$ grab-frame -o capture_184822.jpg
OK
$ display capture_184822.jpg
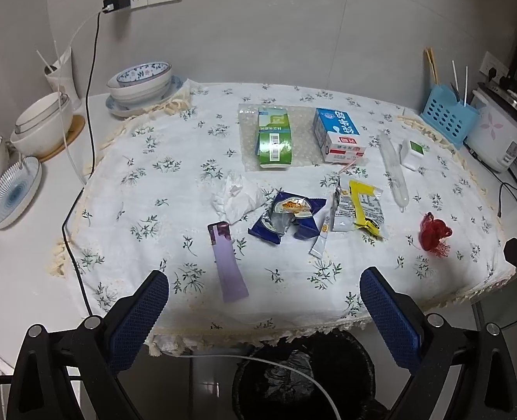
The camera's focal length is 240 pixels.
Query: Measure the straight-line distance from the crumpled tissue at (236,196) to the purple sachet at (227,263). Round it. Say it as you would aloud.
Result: nine centimetres
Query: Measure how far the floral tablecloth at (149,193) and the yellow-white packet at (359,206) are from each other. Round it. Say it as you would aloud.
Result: thirty centimetres
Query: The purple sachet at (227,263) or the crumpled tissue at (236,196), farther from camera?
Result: the crumpled tissue
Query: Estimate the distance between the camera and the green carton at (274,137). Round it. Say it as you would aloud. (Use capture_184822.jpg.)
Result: thirty-four centimetres
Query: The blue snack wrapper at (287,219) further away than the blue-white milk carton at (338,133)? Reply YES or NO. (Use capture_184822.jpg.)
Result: NO
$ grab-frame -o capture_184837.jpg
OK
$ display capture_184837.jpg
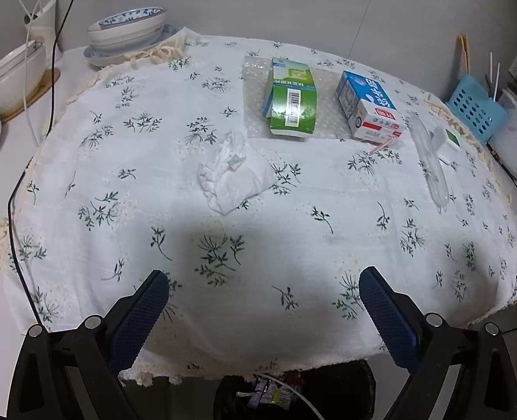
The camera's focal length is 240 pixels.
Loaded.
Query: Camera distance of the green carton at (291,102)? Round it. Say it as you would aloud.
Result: twenty-three centimetres
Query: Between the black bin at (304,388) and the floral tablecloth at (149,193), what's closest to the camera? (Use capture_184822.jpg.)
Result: the floral tablecloth
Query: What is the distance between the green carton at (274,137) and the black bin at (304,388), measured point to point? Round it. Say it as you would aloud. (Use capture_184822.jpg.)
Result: sixty-five centimetres
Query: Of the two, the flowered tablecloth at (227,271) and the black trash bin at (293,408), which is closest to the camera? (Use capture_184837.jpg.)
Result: the flowered tablecloth
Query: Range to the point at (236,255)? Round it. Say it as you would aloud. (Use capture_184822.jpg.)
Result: twenty-eight centimetres
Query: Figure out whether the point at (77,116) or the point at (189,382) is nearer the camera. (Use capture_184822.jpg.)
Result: the point at (77,116)
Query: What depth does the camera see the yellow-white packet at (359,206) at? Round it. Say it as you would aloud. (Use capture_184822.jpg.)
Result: thirty-one centimetres
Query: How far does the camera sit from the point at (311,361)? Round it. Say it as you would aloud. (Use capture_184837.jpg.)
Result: sixteen centimetres
